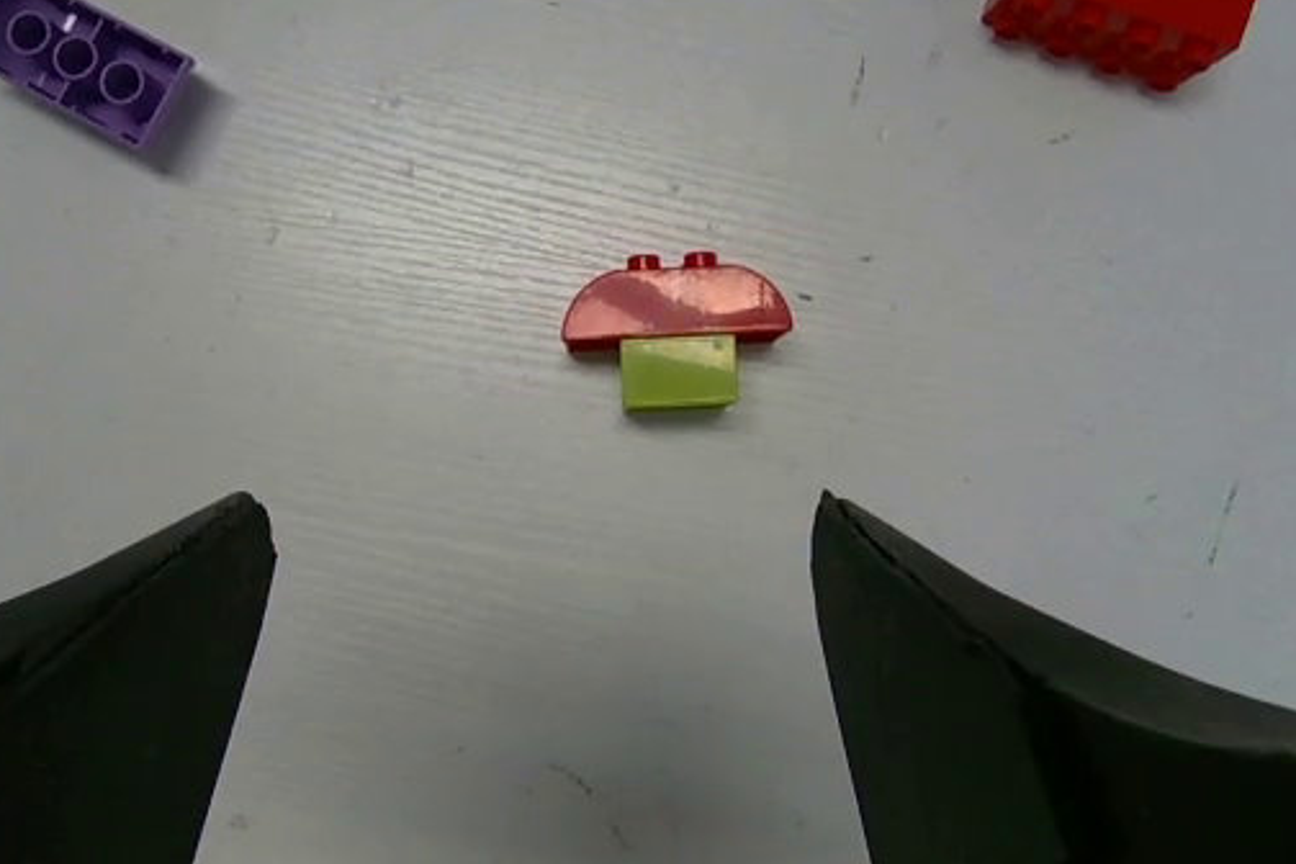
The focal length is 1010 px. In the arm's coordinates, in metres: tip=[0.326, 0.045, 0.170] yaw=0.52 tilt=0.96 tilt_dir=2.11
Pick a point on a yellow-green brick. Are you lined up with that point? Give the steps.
Yellow-green brick: at (680, 376)
Where the gripper would land if it went straight down: (577, 501)
Offset right in the picture ≈ 0.029 m
Offset up in the picture ≈ 0.035 m
Picture right, in the arm's axes = (cos(yaw), sin(yaw)) = (cos(0.52), sin(0.52)) = (0.868, 0.497)
Picture up, in the arm's axes = (-sin(yaw), cos(yaw)) = (-0.497, 0.868)
Move = offset right × picture right + offset up × picture up = 0.029 × (0.868, 0.497) + 0.035 × (-0.497, 0.868) = (0.008, 0.045) m
Target = tip + move = (0.326, 0.045) + (0.008, 0.045) = (0.334, 0.090) m
Distance to move = √(0.008² + 0.045²) = 0.046 m
Lined up (within 0.02 m)? 0.046 ≥ 0.02, so no
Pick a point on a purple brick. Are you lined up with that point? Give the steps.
Purple brick: at (78, 55)
Where the gripper would land if it went straight down: (577, 501)
Offset right in the picture ≈ -0.150 m
Offset up in the picture ≈ 0.132 m
Picture right, in the arm's axes = (cos(yaw), sin(yaw)) = (cos(0.52), sin(0.52)) = (0.868, 0.497)
Picture up, in the arm's axes = (-sin(yaw), cos(yaw)) = (-0.497, 0.868)
Move = offset right × picture right + offset up × picture up = -0.150 × (0.868, 0.497) + 0.132 × (-0.497, 0.868) = (-0.196, 0.040) m
Target = tip + move = (0.326, 0.045) + (-0.196, 0.040) = (0.130, 0.085) m
Distance to move = √((-0.196)² + 0.040²) = 0.200 m
Lined up (within 0.02 m)? 0.200 ≥ 0.02, so no
